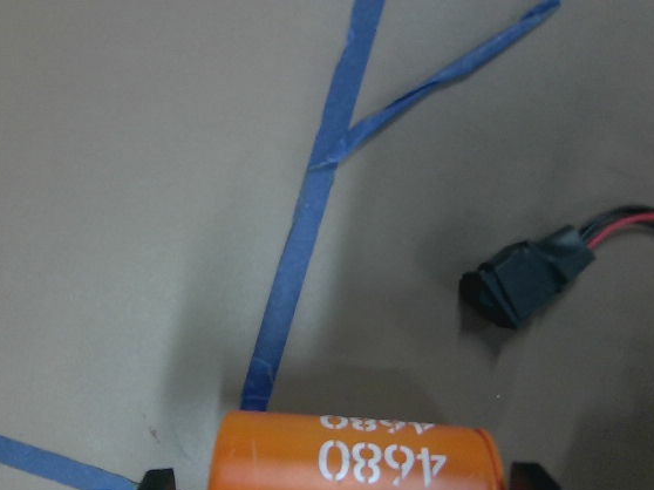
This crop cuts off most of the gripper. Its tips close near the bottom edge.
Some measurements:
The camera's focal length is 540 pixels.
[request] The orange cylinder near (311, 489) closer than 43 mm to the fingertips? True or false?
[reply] true
